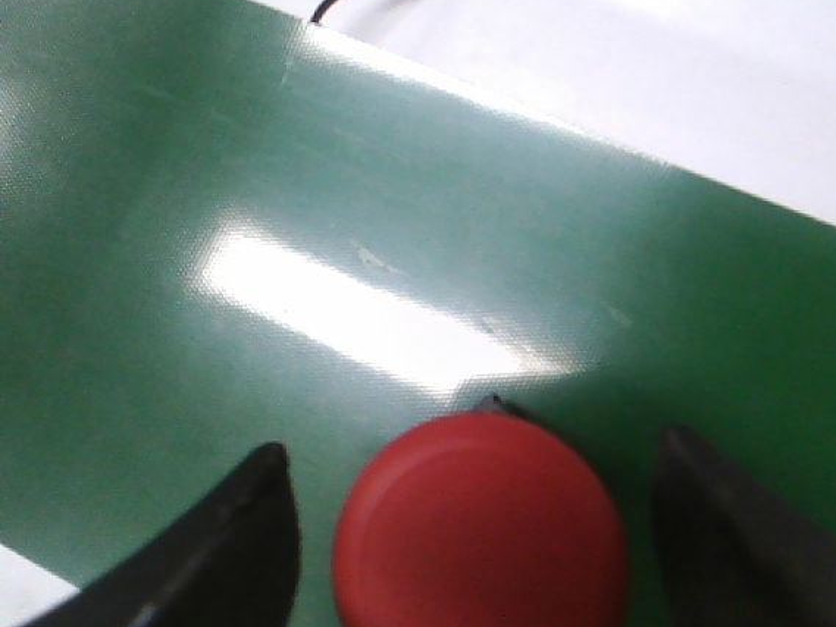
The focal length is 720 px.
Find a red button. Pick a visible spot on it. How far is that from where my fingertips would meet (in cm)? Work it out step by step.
Where the fingertips would meet: at (484, 492), depth ≈ 11.7 cm
Red button: at (481, 545), depth ≈ 10.3 cm
Ahead = object depth - fingertip depth = 10.3 - 11.7 = -1.4 cm
Right of the fingertips ≈ -0.1 cm
Down from the fingertips ≈ 0.4 cm
Straight-line distance = √(ahead² + right² + down²) = √((-1.4)² + (-0.1)² + 0.4²) = 1.5 cm
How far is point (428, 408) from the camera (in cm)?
17.1
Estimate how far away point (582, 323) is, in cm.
17.0
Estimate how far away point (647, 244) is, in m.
0.171
